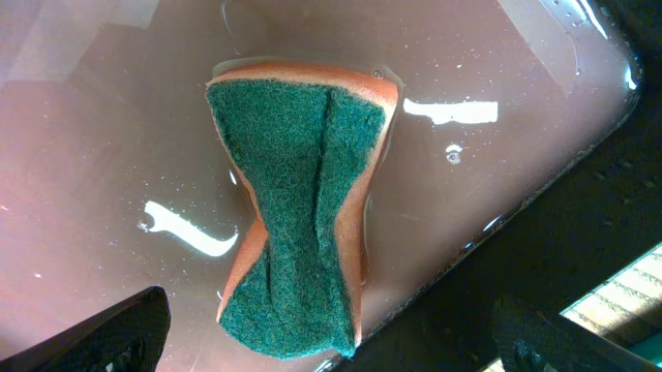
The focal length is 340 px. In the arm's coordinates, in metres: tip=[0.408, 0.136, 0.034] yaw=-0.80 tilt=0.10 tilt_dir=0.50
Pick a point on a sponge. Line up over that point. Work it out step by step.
Sponge: pixel (302, 114)
Spot straight below the gripper: (328, 281)
Offset right in the image ≈ -0.007 m
Offset up in the image ≈ 0.052 m
Image right, in the arm's axes = (cos(yaw), sin(yaw)) = (cos(-0.80), sin(-0.80)) = (0.697, -0.717)
Image up, in the arm's axes = (-sin(yaw), cos(yaw)) = (0.717, 0.697)
Move = offset right × image right + offset up × image up = -0.007 × (0.697, -0.717) + 0.052 × (0.717, 0.697) = (0.032, 0.041) m
Target = tip + move = (0.408, 0.136) + (0.032, 0.041) = (0.440, 0.177) m
Length of the move = √(0.032² + 0.041²) = 0.052 m
Lined up to begin with (within 0.02 m)? 0.052 ≥ 0.02, so no
